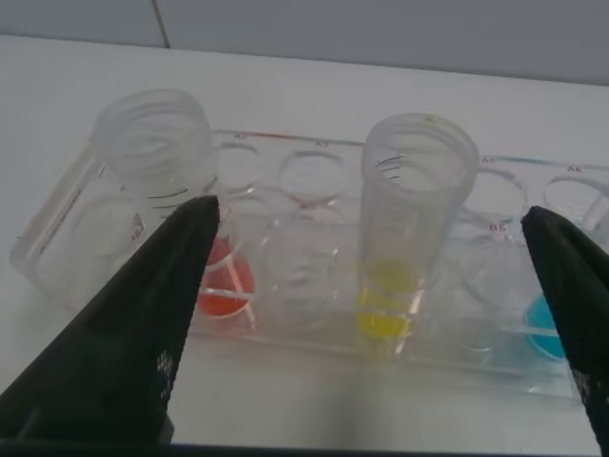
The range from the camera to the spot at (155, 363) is 8 cm.
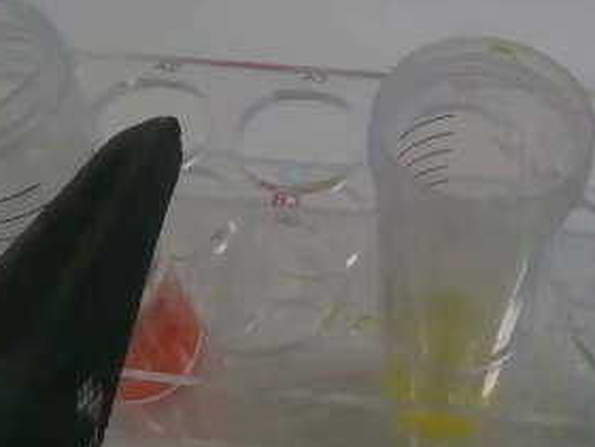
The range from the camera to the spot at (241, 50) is 29 cm.
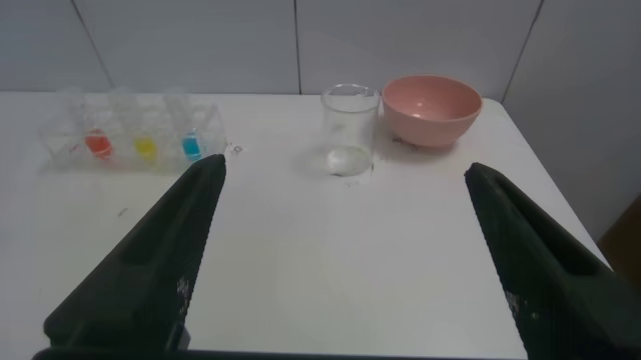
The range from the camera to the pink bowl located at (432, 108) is 55 cm.
